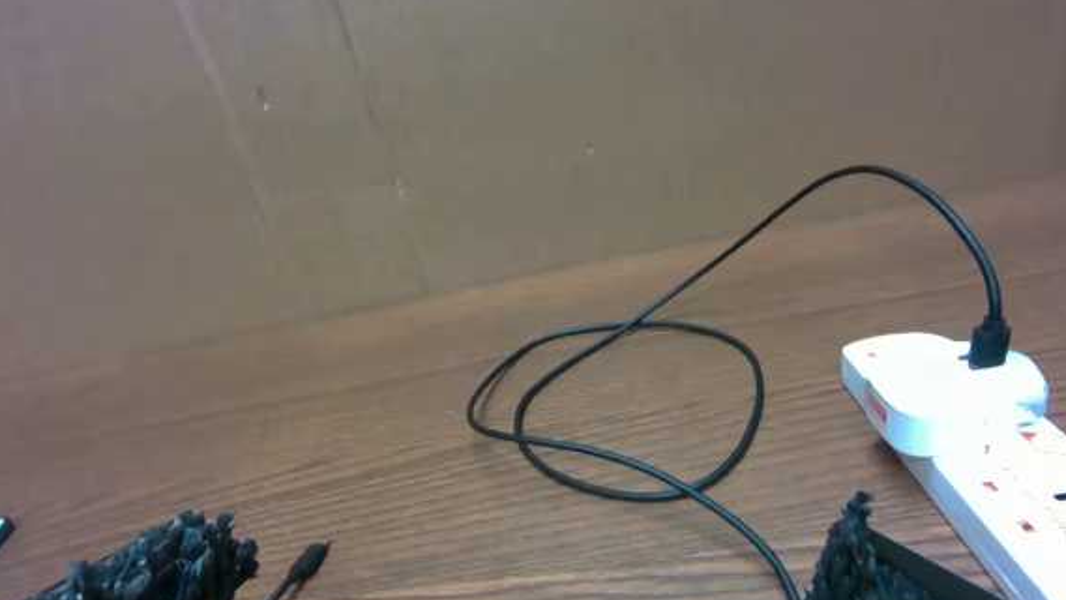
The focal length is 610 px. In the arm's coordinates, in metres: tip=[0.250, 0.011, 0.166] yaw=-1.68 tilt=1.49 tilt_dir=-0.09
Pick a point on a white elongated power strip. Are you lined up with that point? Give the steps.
White elongated power strip: pixel (1035, 505)
Going straight down, the gripper lands: below the image
Error right in the image ≈ 0.178 m
Error up in the image ≈ 0.116 m
Image right, in the arm's axes = (cos(yaw), sin(yaw)) = (cos(-1.68), sin(-1.68)) = (-0.109, -0.994)
Image up, in the arm's axes = (-sin(yaw), cos(yaw)) = (0.994, -0.109)
Move = error right * image right + error up * image up = 0.178 * (-0.109, -0.994) + 0.116 * (0.994, -0.109) = (0.096, -0.190) m
New position = tip + move = (0.250, 0.011) + (0.096, -0.190) = (0.346, -0.179) m
Distance to move = sqrt(0.096^2 + (-0.190)^2) = 0.213 m
Lined up (within 0.02 m)? 0.213 >= 0.02, so no
